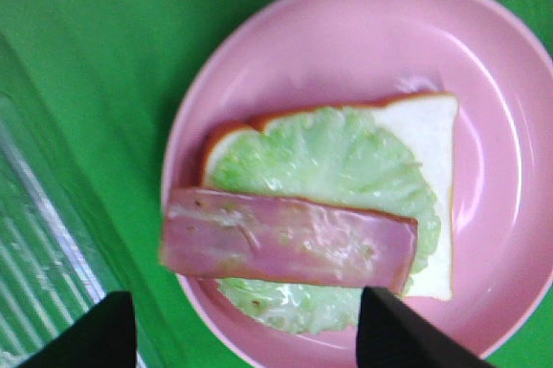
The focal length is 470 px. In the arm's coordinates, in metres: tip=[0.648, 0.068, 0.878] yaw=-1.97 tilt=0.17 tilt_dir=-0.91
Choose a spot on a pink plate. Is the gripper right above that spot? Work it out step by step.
Pink plate: pixel (321, 47)
Going straight down, the gripper lands at: (221, 218)
Gap right in the picture ≈ 0.049 m
Gap up in the picture ≈ 0.080 m
Picture right, in the arm's axes = (cos(yaw), sin(yaw)) = (cos(-1.97), sin(-1.97)) = (-0.389, -0.921)
Picture up, in the arm's axes = (-sin(yaw), cos(yaw)) = (0.921, -0.389)
Move = gap right * picture right + gap up * picture up = 0.049 * (-0.389, -0.921) + 0.080 * (0.921, -0.389) = (0.055, -0.076) m
Target = tip + move = (0.648, 0.068) + (0.055, -0.076) = (0.703, -0.008) m
Length of the move = sqrt(0.055^2 + (-0.076)^2) = 0.094 m
Lined up (within 0.02 m)? 0.094 >= 0.02, so no
